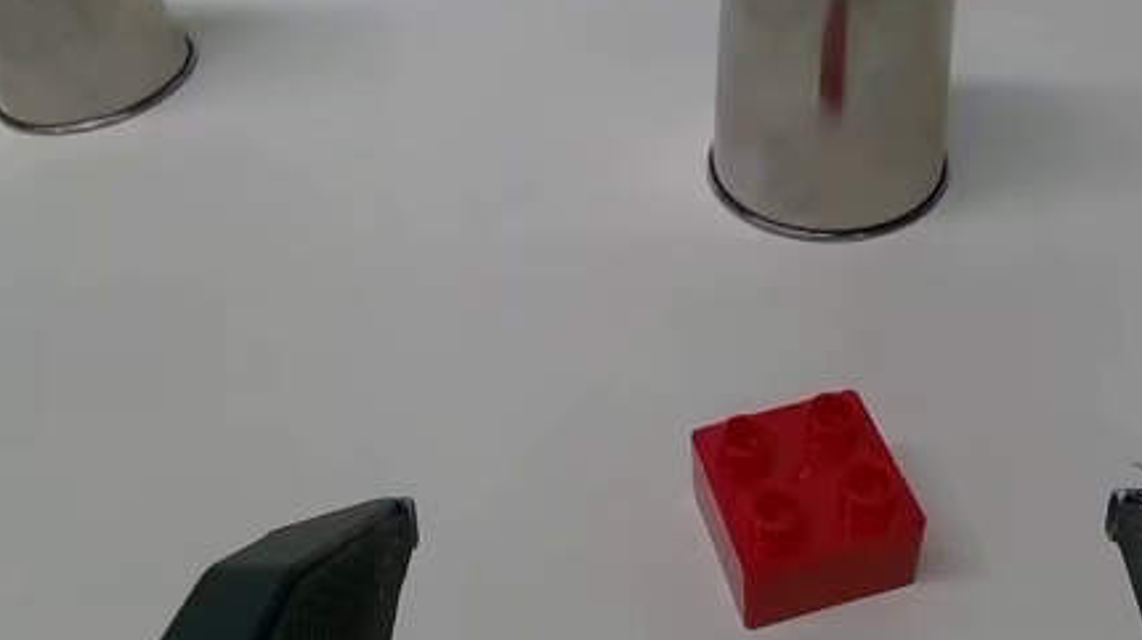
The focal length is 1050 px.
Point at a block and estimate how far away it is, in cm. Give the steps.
Location: (811, 503)
Endpoints: (782, 407), (839, 604)
Apparent size = √((839 − 782)² + (604 − 407)²) = 205 px
Real size ≈ 3.6 cm
Depth = focal length × real size / apparent size = 1050 × 3.6 / 205 = 18.4 cm
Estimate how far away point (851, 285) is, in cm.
23.8
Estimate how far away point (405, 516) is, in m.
0.102
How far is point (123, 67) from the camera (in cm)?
29.9
